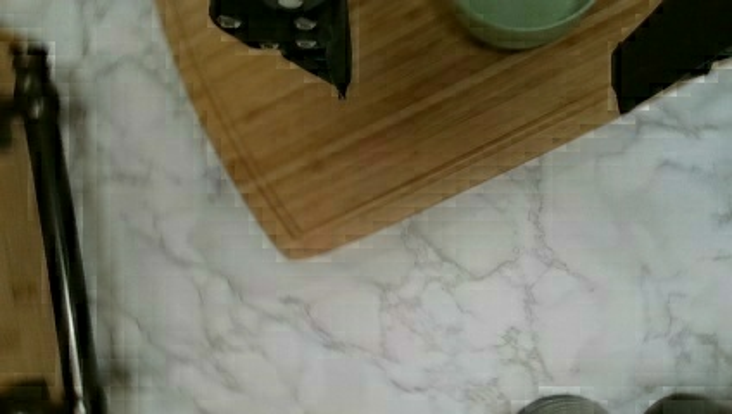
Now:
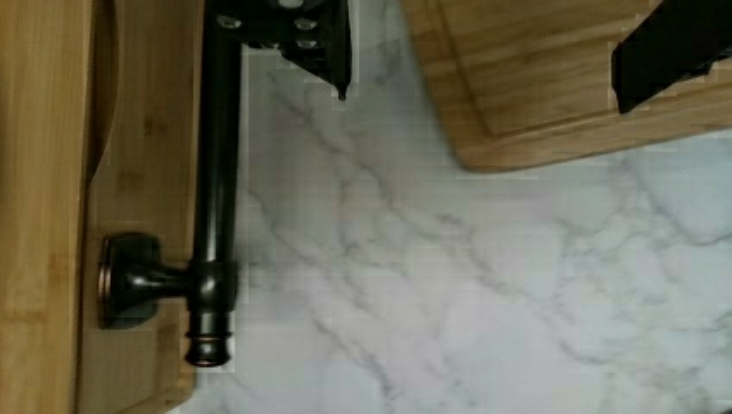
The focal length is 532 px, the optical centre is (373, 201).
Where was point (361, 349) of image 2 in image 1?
out of view
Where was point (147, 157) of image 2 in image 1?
[20, 315]
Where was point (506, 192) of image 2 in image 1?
[328, 269]
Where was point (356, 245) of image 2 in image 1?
[220, 338]
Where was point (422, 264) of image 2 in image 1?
[275, 342]
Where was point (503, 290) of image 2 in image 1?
[341, 349]
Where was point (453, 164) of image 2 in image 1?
[283, 255]
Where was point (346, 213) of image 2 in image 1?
[206, 313]
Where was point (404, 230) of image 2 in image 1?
[256, 317]
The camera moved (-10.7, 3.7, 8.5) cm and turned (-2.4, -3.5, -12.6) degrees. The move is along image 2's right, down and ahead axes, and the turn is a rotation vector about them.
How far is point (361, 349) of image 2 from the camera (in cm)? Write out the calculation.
Same point in image 1: out of view, so can't triangulate
Depth by eye ~ 36.0 cm
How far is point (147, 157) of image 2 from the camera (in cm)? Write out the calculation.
Same point in image 1: (20, 315)
Lens distortion: small
With the camera's turn undone = (20, 315) rotated by (2.4, 3.5, 12.6) degrees = (53, 216)
Parallax in x = 53 - 147 = -94 px
Pixels from centre = 53 - 373 = -320 px
Depth = (focal length * move right - pixels from centre * move ahead) / parallax = (532 * (-10.7) - (-320) * 8.5) / (-94) = (-5692.4 - (-2720)) / (-94) = -2972.4 / (-94) = 31.6 cm
